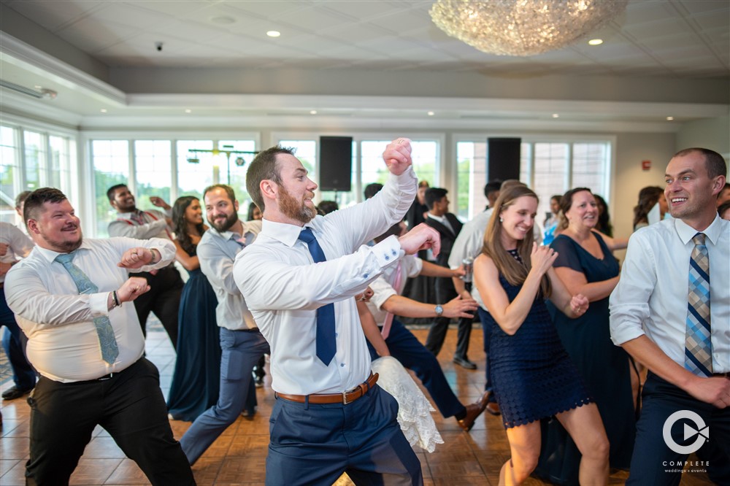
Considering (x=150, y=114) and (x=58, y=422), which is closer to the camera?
(x=58, y=422)

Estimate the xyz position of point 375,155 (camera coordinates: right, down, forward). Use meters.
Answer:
(0.21, -1.72, 9.82)

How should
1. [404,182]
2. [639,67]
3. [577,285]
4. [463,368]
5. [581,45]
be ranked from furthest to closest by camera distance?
[639,67]
[581,45]
[463,368]
[577,285]
[404,182]

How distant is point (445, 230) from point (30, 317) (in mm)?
4382

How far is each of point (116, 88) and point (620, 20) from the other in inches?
258

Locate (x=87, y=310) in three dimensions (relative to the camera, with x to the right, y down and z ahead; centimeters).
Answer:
(-112, 27, 202)

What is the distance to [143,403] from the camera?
2160 millimetres

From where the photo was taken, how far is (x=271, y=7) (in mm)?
4949

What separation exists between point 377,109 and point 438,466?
19.1 feet

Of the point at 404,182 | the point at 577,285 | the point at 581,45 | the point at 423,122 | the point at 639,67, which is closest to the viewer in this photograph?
the point at 404,182

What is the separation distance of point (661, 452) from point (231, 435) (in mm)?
2626

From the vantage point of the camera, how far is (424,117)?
9.09m

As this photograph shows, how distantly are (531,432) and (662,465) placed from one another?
53cm

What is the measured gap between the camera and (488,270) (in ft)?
7.70

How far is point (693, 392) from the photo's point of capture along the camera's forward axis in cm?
171

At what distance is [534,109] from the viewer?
7.90 m

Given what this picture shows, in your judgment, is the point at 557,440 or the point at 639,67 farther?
the point at 639,67

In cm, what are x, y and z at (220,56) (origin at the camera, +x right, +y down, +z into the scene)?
(-197, -253, 679)

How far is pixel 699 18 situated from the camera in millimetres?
5461

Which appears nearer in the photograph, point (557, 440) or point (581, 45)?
point (557, 440)

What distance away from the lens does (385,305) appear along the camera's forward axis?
8.51 feet

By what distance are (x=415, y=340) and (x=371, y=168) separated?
7079mm

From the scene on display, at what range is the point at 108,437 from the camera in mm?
3357
